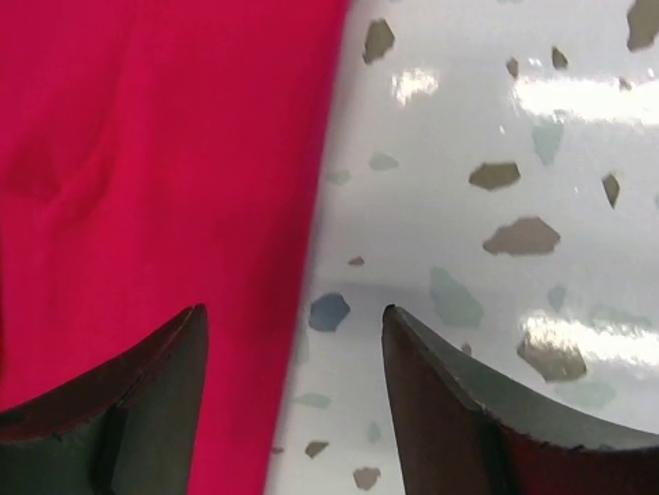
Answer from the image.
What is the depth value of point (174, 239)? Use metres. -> 0.183 m.
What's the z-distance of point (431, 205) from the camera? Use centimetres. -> 16.8 cm.
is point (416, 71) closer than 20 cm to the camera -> Yes.
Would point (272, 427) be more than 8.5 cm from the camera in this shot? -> Yes.
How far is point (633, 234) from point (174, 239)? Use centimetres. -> 14.1 cm.
